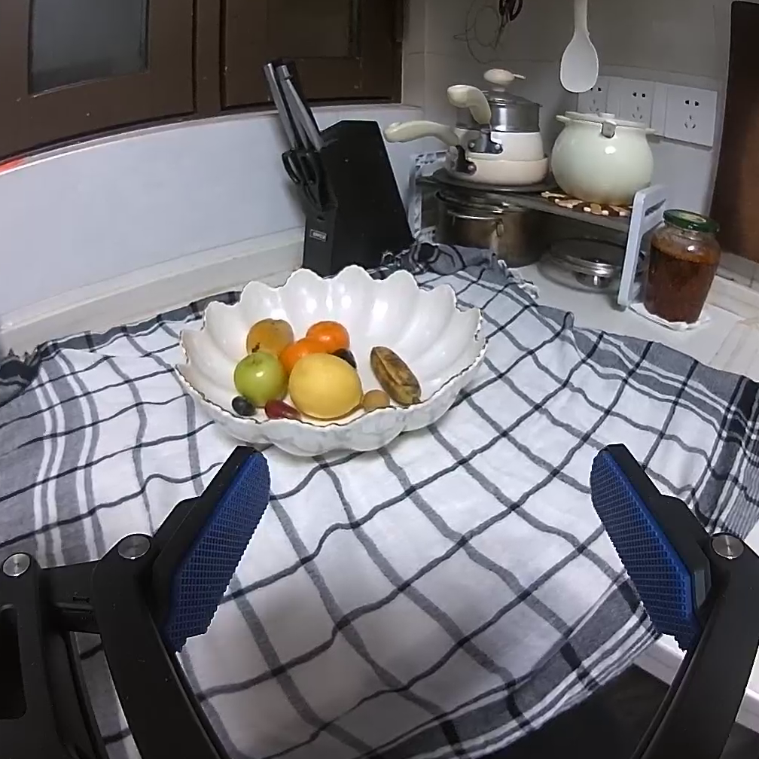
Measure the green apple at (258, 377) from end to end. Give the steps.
Physical size ≈ 4.6 cm
Edge pixels: (246, 355), (272, 401)
Apparent size = √((272 - 246)² + (401 - 355)²) = 53 px
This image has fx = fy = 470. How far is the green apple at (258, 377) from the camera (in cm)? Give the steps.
Depth = focal length · physical size / apparent size = 470 · 4.6 / 53 = 40.8 cm
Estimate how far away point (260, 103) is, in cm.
65.9
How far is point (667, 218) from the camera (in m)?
0.558
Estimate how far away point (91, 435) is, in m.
0.350
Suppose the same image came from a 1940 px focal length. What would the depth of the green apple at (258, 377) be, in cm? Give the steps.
Depth = focal length · physical size / apparent size = 1940 · 4.6 / 53 = 168.4 cm
